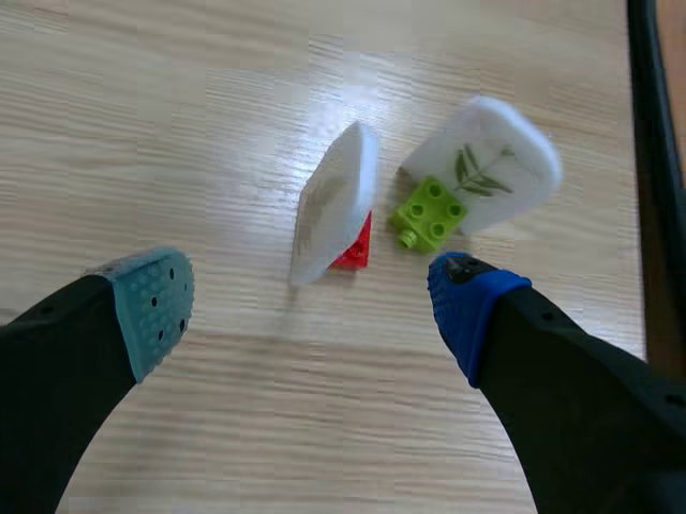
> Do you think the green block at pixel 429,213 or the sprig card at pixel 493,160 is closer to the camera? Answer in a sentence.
The sprig card is in front.
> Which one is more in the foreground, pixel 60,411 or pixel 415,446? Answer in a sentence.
Pixel 60,411 sits closer.
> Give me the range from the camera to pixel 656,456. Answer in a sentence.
That's 6.0 centimetres.
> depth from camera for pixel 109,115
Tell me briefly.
Looks like 23.1 centimetres.
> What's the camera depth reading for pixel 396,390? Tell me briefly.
Depth: 24.3 centimetres.
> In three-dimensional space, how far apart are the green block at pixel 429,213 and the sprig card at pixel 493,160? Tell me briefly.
Around 5.5 centimetres.
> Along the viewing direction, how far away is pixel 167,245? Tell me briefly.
22.6 centimetres from the camera.
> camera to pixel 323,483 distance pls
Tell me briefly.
Looks like 22.4 centimetres.
